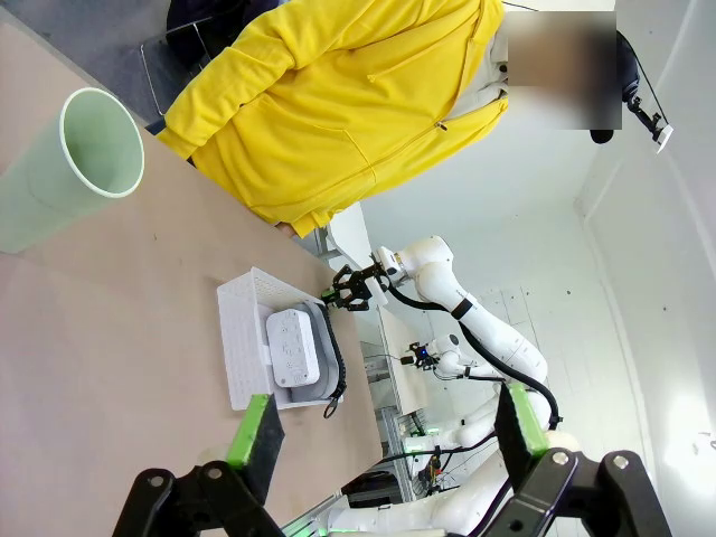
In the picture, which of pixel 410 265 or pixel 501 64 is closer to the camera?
pixel 501 64

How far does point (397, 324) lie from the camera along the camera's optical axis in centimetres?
251.3

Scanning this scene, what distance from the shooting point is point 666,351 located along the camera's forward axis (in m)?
2.431

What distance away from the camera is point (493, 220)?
3.802 metres

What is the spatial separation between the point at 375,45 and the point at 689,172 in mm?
2221

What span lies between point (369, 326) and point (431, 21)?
1753 millimetres

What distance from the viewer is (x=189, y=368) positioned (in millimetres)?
492

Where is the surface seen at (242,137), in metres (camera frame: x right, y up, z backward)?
(-0.231, 0.282, -0.694)

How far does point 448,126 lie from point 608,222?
10.025ft

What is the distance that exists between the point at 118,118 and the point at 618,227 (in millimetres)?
3527

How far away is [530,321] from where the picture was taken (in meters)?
3.521

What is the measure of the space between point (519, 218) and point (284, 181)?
353.6 cm

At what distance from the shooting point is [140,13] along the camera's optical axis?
1851 millimetres

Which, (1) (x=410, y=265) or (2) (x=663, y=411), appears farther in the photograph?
(2) (x=663, y=411)

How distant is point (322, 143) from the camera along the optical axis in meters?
0.715

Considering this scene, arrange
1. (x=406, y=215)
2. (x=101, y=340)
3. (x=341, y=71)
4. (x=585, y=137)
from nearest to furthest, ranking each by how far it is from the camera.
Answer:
1. (x=101, y=340)
2. (x=341, y=71)
3. (x=585, y=137)
4. (x=406, y=215)

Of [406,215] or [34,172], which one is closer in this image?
[34,172]

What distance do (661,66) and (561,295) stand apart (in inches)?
90.67

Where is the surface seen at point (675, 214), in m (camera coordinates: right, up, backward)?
(1.983, 0.477, -2.032)

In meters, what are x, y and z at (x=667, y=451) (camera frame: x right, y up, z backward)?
(2.423, -1.310, -2.421)

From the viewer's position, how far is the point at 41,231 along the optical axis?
0.245 m

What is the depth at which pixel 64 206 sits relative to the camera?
0.224 m

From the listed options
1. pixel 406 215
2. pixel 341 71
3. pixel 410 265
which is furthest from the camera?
pixel 406 215
